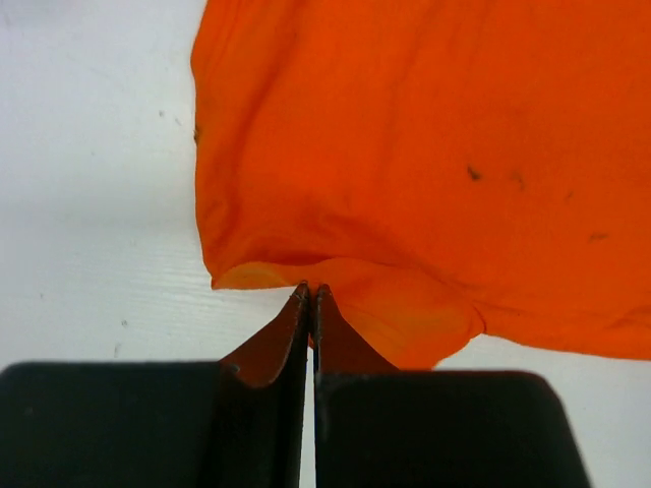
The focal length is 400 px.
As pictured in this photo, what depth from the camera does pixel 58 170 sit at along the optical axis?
10.72 inches

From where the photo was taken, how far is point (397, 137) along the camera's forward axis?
0.277 metres

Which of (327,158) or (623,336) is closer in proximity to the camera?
(327,158)

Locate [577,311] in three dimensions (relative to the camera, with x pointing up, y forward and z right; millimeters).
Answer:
(-50, 304, 190)

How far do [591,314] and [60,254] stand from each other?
0.400 metres

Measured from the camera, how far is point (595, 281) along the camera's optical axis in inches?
11.85

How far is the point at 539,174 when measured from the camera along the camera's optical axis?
286mm

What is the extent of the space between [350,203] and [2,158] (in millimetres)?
241

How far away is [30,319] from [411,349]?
0.935 feet

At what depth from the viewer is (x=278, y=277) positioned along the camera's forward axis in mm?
284

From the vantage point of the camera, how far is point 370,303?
0.961ft

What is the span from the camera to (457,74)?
0.272 m

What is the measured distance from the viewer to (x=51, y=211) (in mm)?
277

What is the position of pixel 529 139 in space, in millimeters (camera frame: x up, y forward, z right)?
(77, 282, 141)

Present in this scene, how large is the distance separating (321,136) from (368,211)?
0.201 ft

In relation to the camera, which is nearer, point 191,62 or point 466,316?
point 191,62

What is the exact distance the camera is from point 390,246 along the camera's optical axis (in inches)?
11.33

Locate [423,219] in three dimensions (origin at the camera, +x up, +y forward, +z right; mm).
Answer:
(20, 286, 66)

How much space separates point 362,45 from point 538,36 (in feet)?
0.404

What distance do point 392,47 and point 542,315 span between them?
22.7 centimetres
